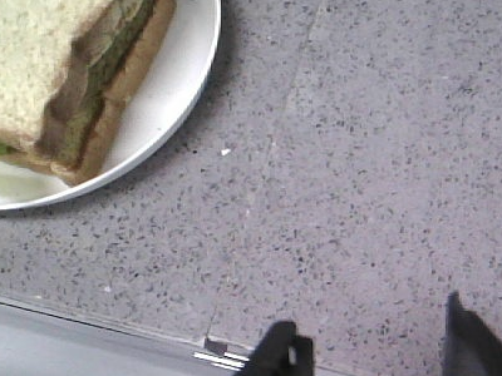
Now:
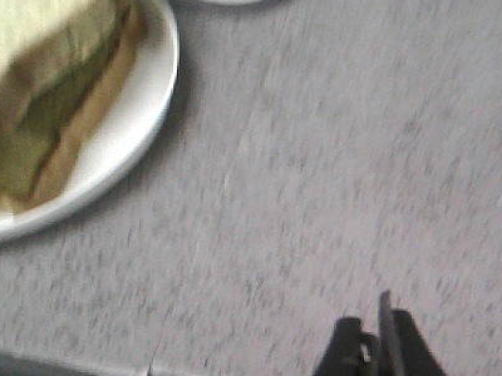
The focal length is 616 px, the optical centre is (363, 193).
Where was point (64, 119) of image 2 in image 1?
[107, 80]
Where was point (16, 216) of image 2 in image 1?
[68, 181]
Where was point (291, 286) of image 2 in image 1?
[343, 258]
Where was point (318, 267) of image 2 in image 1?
[369, 239]
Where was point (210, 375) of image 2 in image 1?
hidden
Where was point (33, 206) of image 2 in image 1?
[82, 169]
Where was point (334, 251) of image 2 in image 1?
[386, 222]
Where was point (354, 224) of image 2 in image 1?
[406, 194]
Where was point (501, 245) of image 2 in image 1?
out of view
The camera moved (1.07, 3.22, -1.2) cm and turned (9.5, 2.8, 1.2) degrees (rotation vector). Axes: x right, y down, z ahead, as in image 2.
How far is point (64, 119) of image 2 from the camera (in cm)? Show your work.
Match in image 1: (107, 80)
Lens distortion: small
Without the rotation = (107, 80) rotated by (-9.5, -2.8, -1.2) degrees = (74, 188)
Disparity in y = 188 − 119 = 69 px
Pixels from centre = 188 − 193 = -5 px
Depth = (focal length × move down − pixels from centre × move ahead) ÷ disparity = (616 × 3.22 − (-5) × (-1.2)) ÷ 69 = (1983.52 − 6) ÷ 69 = 1977.52 ÷ 69 = 28.7 cm
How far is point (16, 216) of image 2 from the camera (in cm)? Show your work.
Match in image 1: (68, 181)
Lens distortion: small
Without the rotation = (68, 181) rotated by (-9.5, -2.8, -1.2) degrees = (27, 292)
Disparity in y = 292 − 216 = 76 px
Pixels from centre = 292 − 193 = 99 px
Depth = (focal length × move down − pixels from centre × move ahead) ÷ disparity = (616 × 3.22 − 99 × (-1.2)) ÷ 76 = (1983.52 − (-118.8)) ÷ 76 = 2102.32 ÷ 76 = 27.7 cm
